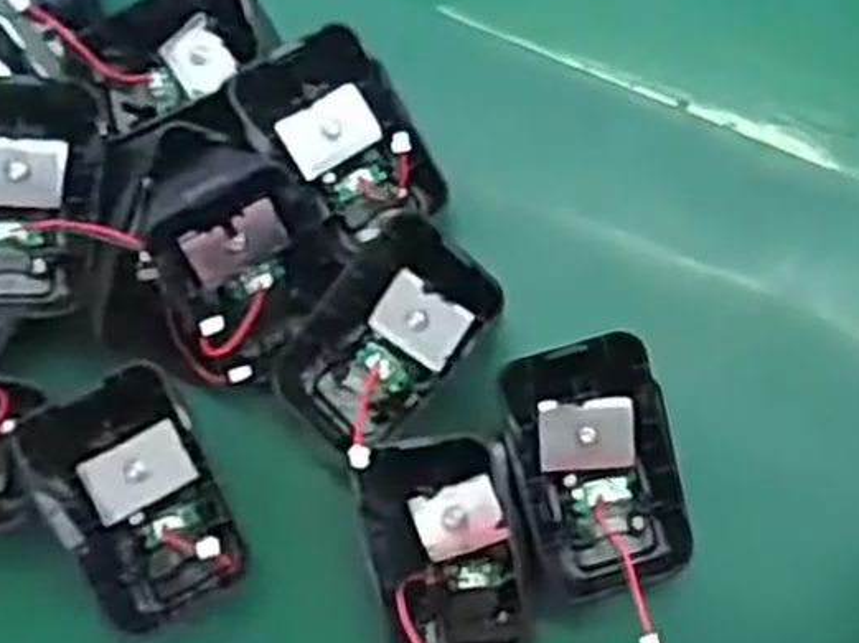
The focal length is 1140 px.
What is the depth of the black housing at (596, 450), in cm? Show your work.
Opposite edges: (563, 346), (620, 591)
True span ≈ 7.2 cm
Apparent span = √((620 − 563)² + (591 − 346)²) = 252 px
Depth = focal length × true span ÷ apparent span = 1140 × 7.2 ÷ 252 = 32.6 cm
